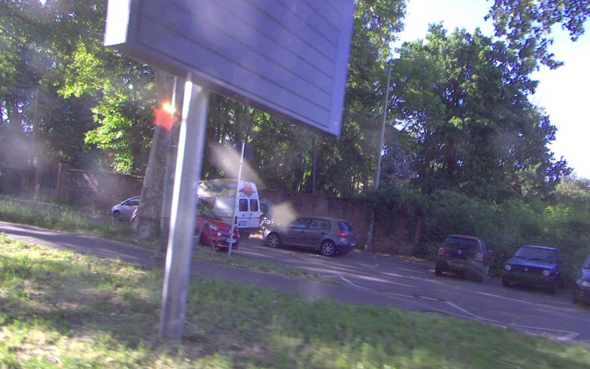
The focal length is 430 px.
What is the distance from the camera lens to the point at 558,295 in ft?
41.2

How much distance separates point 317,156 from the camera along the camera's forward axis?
34931 millimetres

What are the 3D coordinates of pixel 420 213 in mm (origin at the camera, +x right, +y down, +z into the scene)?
(5901, 1279, 19632)

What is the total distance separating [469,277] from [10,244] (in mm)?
13485

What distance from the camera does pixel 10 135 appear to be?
4718cm

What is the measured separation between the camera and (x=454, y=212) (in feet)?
73.5

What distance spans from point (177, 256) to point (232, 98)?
1.57m

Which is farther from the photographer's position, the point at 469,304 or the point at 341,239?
the point at 341,239

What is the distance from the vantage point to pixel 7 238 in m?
9.22

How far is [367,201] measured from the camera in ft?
67.5

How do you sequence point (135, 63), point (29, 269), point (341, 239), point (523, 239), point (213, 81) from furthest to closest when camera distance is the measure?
point (523, 239) → point (341, 239) → point (29, 269) → point (213, 81) → point (135, 63)

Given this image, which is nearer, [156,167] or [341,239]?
[156,167]

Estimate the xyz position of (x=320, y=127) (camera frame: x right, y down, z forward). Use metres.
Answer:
(0.33, -0.68, 5.45)

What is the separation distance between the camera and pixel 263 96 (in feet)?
14.9

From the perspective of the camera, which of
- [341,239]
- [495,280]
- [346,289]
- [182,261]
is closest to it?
[182,261]

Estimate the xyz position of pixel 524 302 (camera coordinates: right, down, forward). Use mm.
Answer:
(6340, 3104, 11125)

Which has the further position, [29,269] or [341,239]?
[341,239]

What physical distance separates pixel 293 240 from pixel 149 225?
7.67m

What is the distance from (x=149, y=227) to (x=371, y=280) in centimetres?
600

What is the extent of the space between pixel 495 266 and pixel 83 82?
2459 cm

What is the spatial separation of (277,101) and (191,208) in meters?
1.41

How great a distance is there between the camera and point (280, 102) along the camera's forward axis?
4.77m

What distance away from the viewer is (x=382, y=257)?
1856 centimetres
